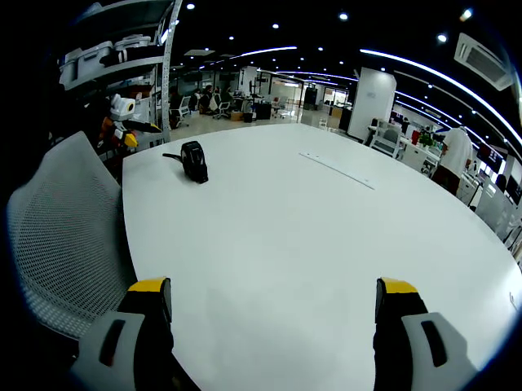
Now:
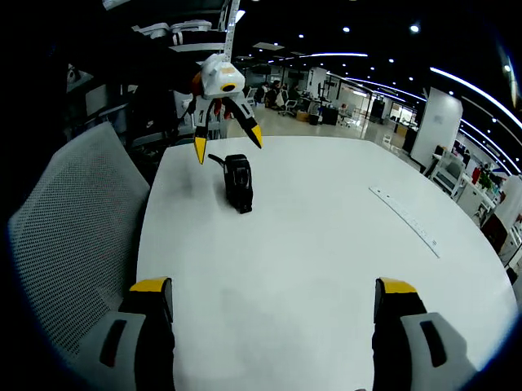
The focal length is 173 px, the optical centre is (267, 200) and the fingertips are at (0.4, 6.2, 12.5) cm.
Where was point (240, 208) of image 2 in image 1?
[199, 180]
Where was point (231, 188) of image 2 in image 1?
[190, 167]
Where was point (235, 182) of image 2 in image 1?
[193, 161]
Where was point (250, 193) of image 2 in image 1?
[205, 167]
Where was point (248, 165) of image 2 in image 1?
[200, 147]
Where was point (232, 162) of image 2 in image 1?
[187, 147]
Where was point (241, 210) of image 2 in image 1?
[199, 182]
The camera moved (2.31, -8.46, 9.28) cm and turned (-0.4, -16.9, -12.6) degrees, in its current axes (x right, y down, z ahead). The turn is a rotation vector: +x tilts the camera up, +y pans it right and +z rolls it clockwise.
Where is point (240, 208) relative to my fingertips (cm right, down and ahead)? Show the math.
Match in image 1: (199, 180)
Lens distortion: small
Without the rotation = (199, 180) rotated by (0.4, 16.9, 12.6) degrees = (258, 172)
Shift in y = 172 − 208 = -36 px
Pixels from centre = 172 − 200 = -28 px
Depth = (focal length × move down − pixels from centre × move ahead) / shift = (173 × (-8.46) − (-28) × 9.28) / (-36) = (-1463.58 − (-259.84)) / (-36) = -1203.74 / (-36) = 33.4 cm
Right of the camera = (x − centre x) × depth / focal length = (240 − 267) × 33.4 / 173 = -5.2 cm
Down from the camera = (y − centre y) × depth / focal length = (208 − 200) × 33.4 / 173 = 1.5 cm
From the fingertips = (right, down, depth) − fingertips = (-5.2, 1.5, 33.4) − (0.4, 6.2, 12.5) = (-5.6, -4.7, 20.9) cm
Is that point where the fingertips would close? no
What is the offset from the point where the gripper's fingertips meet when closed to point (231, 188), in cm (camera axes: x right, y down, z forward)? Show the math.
Match in image 1: (190, 167)
Lens distortion: too large to triangulate
Depth ≈ 32.4 cm
Right of the camera = (x − centre x) × depth / focal length = (231 − 267) × 32.4 / 173 = -6.7 cm
Down from the camera = (y − centre y) × depth / focal length = (188 − 200) × 32.4 / 173 = -2.2 cm
From the fingertips = (right, down, depth) − fingertips = (-6.7, -2.2, 32.4) − (0.4, 6.2, 12.5) = (-7.1, -8.4, 19.9) cm
Is that point where the fingertips would close? no
